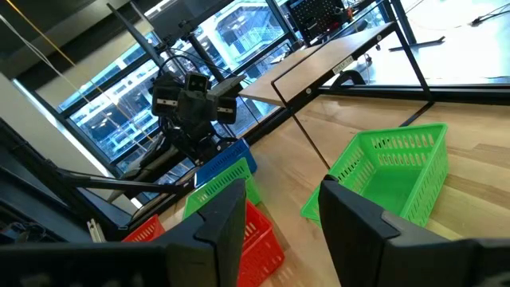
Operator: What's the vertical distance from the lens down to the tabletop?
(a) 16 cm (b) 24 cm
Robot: b
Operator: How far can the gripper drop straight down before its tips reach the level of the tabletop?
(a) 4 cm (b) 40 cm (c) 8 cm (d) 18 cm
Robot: d
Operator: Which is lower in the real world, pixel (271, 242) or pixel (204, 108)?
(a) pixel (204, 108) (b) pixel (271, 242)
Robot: b
